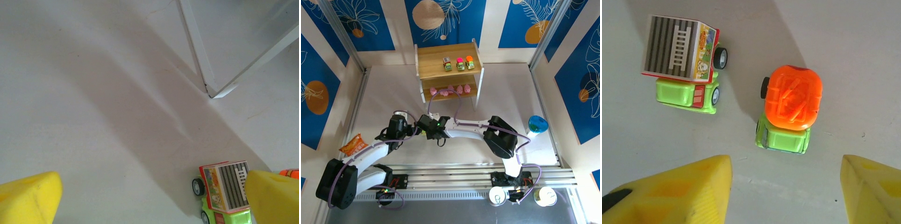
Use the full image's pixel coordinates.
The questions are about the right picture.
[request] Estimate the distance between the camera and the orange-topped truck seen at (790, 103).
(A) 10 centimeters
(B) 6 centimeters
[reply] A
[request] What lateral and vertical jog brings the TCP onto the line toward the orange-topped truck seen at (790, 103)?
(A) 0 centimeters right, then 2 centimeters up
(B) 0 centimeters right, then 2 centimeters down
[reply] A
